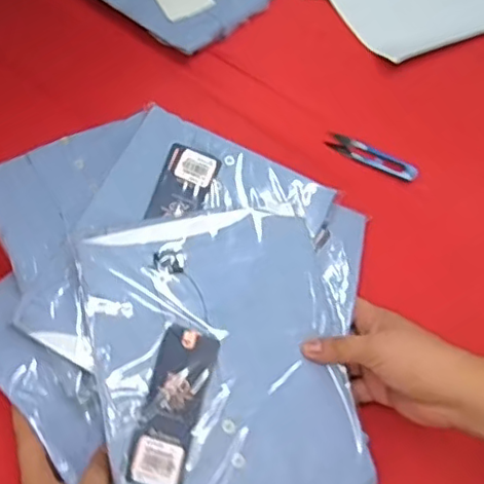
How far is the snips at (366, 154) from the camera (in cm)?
68.8
